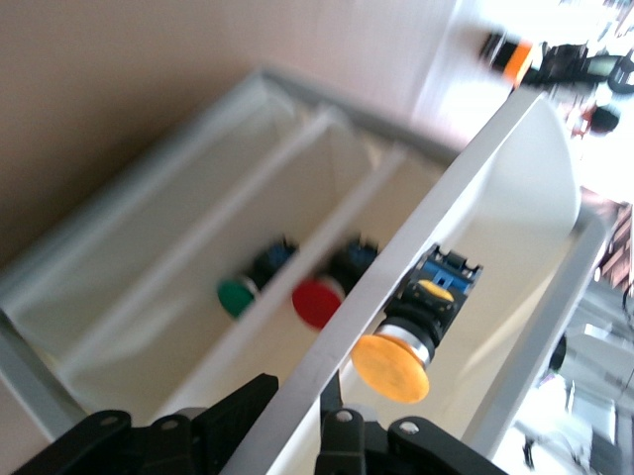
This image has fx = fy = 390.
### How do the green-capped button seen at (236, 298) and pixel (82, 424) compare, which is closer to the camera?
pixel (82, 424)

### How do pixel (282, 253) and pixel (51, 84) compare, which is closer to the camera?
pixel (51, 84)

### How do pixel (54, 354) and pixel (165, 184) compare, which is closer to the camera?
pixel (54, 354)

